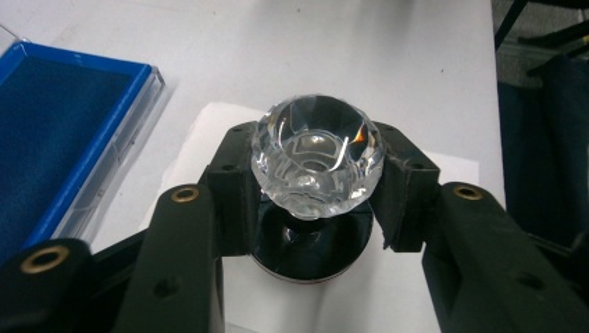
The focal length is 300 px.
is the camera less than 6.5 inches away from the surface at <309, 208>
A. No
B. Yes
B. Yes
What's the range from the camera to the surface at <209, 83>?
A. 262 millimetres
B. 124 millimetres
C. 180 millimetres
C. 180 millimetres
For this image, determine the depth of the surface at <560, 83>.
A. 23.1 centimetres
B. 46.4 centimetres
A. 23.1 centimetres
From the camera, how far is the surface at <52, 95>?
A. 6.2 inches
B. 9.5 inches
A. 6.2 inches
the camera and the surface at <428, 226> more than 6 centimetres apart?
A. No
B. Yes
B. Yes
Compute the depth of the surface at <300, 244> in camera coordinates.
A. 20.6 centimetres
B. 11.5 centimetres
B. 11.5 centimetres
